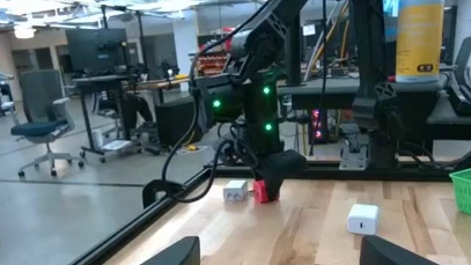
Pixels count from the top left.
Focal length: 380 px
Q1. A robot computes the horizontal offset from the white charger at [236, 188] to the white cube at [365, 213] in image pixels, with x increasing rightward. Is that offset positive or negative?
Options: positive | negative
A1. positive

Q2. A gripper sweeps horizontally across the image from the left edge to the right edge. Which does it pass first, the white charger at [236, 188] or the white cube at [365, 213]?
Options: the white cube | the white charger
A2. the white charger

